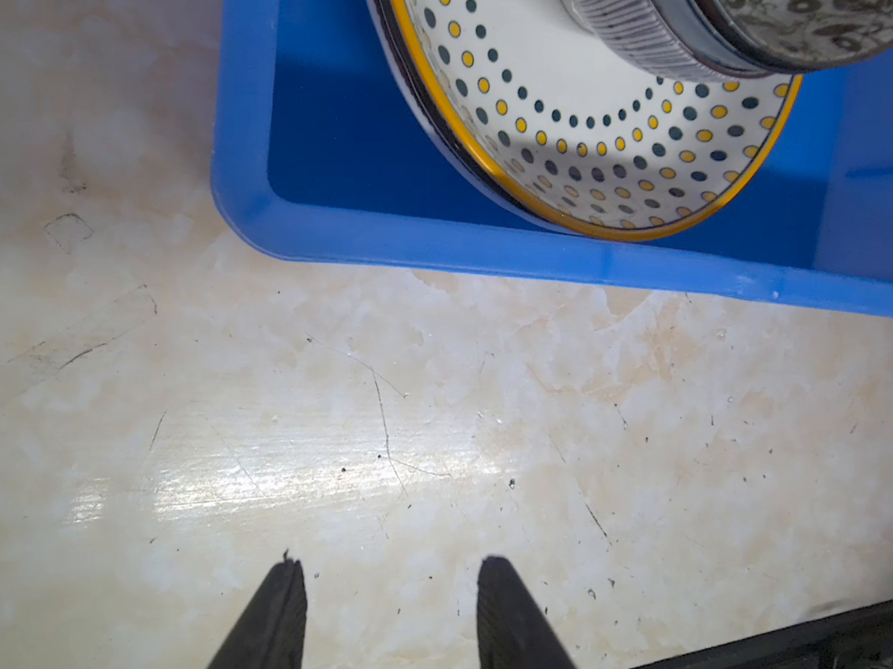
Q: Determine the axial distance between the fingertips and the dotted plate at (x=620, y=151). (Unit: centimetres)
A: 15.8 cm from the fingertips.
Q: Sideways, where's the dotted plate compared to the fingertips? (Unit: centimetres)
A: Should be 10.4 cm right.
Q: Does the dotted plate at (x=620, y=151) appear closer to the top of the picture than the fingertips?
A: Yes.
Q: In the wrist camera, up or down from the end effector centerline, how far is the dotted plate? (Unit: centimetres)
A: 4.8 cm up.
